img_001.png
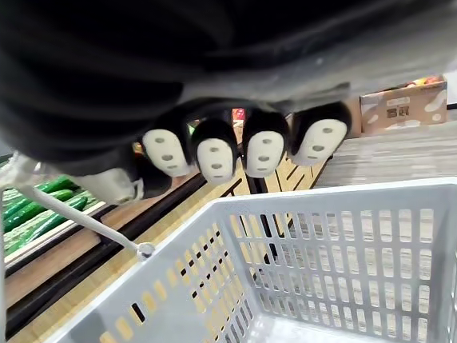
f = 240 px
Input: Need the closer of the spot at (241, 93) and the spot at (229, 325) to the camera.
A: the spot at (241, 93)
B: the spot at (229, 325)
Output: A
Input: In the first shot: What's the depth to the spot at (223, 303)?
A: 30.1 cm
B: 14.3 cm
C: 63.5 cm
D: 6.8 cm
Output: A
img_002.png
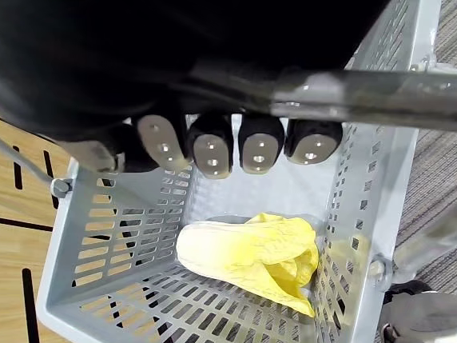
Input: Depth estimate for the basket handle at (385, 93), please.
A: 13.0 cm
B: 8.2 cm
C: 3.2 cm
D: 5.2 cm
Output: D
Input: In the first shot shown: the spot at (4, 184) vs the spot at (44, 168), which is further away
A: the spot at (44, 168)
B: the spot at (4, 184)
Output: B
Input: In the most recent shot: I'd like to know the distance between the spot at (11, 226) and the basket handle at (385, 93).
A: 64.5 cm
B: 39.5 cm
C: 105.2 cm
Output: A
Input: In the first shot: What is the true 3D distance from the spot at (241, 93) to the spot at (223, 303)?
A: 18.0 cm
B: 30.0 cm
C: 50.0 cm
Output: B
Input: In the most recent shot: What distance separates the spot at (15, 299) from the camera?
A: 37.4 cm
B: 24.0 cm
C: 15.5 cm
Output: A
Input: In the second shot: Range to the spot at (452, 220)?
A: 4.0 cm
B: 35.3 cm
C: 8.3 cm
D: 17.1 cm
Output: C
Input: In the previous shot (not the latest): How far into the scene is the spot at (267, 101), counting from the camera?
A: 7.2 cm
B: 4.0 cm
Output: A
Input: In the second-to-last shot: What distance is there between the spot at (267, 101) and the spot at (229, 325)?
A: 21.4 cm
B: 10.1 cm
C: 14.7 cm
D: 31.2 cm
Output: D
